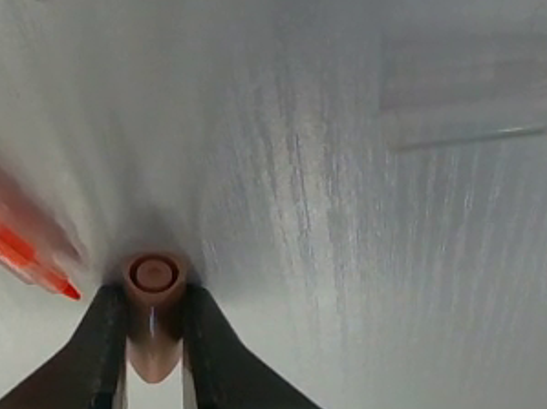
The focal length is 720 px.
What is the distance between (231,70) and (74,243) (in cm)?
4.8

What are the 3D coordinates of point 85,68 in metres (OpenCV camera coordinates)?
(-0.028, -0.020, 0.103)

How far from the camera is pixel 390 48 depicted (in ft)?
0.354

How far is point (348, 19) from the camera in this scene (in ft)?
0.337

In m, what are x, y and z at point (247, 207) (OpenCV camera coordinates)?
(-0.005, 0.001, 0.130)

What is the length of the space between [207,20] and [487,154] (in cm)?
5.6

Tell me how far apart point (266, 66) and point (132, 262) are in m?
0.051

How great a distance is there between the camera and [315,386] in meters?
0.185

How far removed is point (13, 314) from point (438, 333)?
0.315 ft

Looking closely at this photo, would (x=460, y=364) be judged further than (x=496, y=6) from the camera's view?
Yes

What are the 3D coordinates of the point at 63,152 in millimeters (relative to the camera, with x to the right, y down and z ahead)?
(-34, -9, 114)

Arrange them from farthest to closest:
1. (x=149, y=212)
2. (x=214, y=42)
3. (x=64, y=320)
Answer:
(x=64, y=320) → (x=149, y=212) → (x=214, y=42)

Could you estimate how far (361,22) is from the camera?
10.4 cm

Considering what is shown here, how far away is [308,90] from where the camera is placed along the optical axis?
11.2 cm

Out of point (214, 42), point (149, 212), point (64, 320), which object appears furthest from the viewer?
point (64, 320)

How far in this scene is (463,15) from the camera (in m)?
0.105

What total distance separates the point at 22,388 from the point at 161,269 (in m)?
0.051

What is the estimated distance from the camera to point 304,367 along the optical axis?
17.7cm

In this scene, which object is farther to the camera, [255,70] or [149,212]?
[149,212]

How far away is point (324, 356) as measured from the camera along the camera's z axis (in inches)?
6.87

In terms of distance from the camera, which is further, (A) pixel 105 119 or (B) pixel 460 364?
(B) pixel 460 364

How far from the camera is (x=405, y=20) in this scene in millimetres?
105

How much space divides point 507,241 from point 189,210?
0.063 metres
